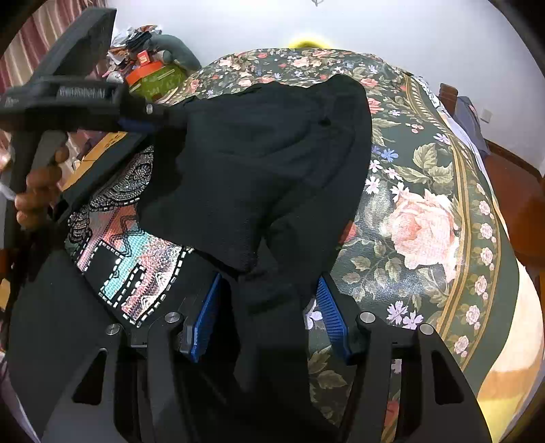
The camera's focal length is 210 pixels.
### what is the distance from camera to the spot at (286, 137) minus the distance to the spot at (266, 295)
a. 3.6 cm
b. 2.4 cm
a

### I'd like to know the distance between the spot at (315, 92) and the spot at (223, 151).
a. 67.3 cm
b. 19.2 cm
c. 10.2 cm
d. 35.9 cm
c

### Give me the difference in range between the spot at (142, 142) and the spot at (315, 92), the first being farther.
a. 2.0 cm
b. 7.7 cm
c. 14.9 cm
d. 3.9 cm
d

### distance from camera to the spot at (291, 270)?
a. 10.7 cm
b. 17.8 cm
a

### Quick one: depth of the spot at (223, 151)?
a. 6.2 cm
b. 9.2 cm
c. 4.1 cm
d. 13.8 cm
d

